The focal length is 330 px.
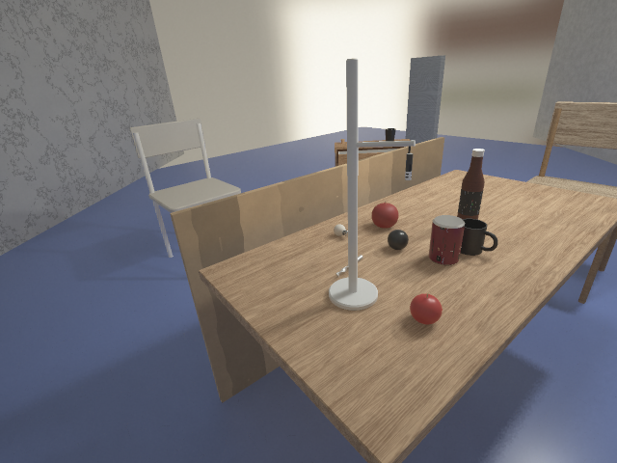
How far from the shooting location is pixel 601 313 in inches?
58.46

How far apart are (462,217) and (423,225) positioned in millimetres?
114

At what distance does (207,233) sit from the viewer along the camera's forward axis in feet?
3.108

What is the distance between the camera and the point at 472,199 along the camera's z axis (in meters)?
0.958

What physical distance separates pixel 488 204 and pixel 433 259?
0.477m

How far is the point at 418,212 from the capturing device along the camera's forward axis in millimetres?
1125

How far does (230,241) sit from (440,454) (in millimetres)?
909

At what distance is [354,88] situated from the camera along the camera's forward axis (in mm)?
539

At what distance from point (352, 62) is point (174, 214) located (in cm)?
59.6

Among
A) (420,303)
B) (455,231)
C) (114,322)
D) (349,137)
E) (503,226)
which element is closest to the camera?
(349,137)

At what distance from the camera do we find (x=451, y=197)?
123.6 centimetres

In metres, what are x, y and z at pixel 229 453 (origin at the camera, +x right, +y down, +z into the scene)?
(-0.248, 0.703, 1.030)

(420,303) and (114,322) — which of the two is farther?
(114,322)

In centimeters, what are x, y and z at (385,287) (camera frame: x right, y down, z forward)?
(17.7, 13.0, 75.3)

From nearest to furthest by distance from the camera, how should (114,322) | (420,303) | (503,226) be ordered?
(420,303) → (503,226) → (114,322)

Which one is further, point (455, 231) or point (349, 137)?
point (455, 231)

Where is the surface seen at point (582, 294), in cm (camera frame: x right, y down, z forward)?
(129.3, 29.8, 153.6)

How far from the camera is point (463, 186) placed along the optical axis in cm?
96.8

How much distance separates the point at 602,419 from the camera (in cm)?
105.5

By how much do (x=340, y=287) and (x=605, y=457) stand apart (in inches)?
38.69

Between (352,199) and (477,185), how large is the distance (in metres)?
0.517

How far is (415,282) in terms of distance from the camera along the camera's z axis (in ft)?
2.512
